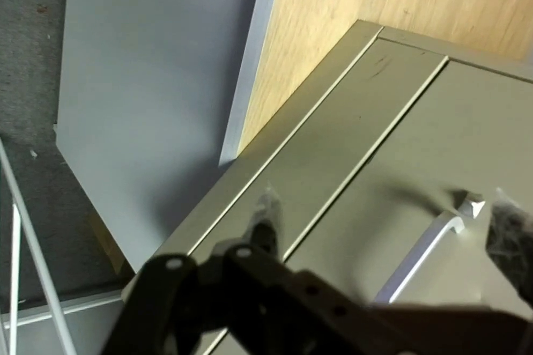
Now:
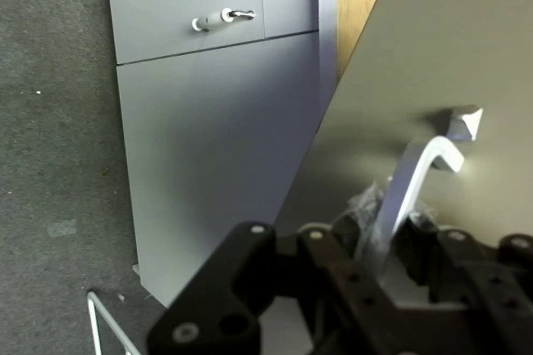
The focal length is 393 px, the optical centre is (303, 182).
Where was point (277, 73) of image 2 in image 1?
out of view
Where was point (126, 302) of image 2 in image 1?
[39, 160]
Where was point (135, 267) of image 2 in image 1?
[55, 127]
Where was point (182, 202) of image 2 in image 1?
[108, 58]
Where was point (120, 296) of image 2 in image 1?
[33, 152]
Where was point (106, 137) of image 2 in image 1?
out of view
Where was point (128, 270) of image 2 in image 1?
[47, 127]
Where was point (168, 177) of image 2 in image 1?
[101, 26]
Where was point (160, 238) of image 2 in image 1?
[81, 96]
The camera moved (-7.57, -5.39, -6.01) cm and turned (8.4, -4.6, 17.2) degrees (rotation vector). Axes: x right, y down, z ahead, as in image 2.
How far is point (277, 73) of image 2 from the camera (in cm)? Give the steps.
Same point in image 1: out of view, so can't triangulate
Estimated depth ≈ 51.2 cm
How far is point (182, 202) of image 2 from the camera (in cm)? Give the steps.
Same point in image 1: (108, 58)
Lens distortion: small
Corrected for the turn = (108, 58) rotated by (-8.4, 4.6, -17.2) degrees = (132, 176)
Shift in x = 132 - 182 = -50 px
Pixels from centre = 132 - 303 = -171 px
Depth = (focal length * move right - pixels from centre * move ahead) / shift = (393 * (-7.57) - (-171) * (-6.01)) / (-50) = (-2975.01 - 1027.71) / (-50) = -4002.72 / (-50) = 80.1 cm
